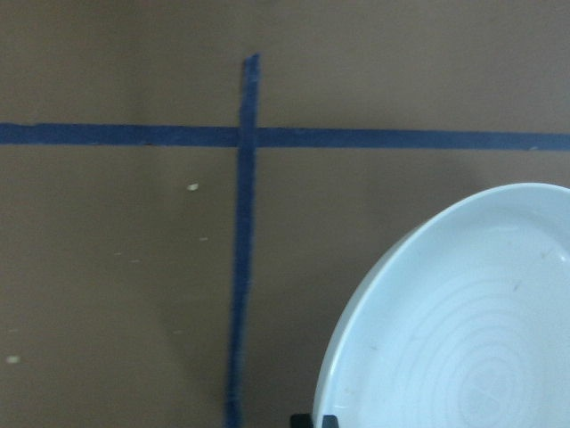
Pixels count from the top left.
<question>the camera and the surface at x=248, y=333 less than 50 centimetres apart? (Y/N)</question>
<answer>Y</answer>
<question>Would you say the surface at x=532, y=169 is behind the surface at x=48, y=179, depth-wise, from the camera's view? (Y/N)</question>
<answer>Y</answer>
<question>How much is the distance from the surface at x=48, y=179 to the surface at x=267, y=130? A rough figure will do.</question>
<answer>About 10 centimetres, straight-line.</answer>
